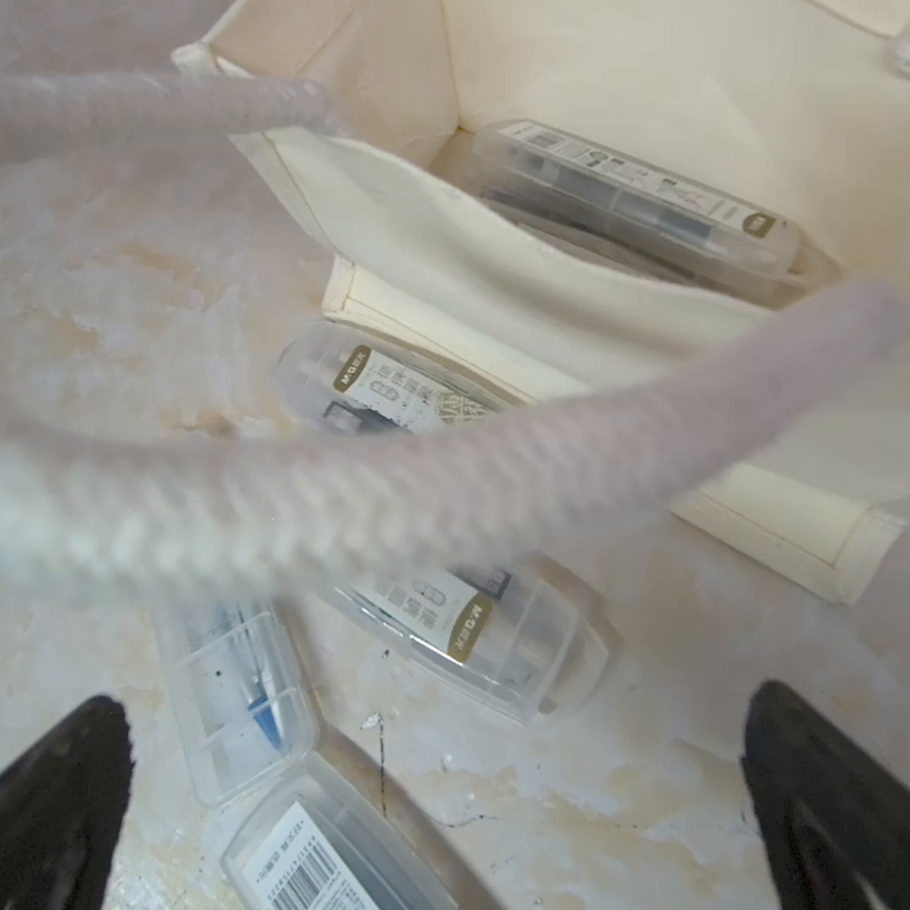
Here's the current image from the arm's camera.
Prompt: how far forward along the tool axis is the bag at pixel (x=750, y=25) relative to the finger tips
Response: around 161 millimeters

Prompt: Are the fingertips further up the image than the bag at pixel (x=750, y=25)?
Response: no

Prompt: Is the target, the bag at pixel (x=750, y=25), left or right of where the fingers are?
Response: right

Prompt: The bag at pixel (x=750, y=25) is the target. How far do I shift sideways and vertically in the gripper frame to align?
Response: 97 millimeters right and 90 millimeters up

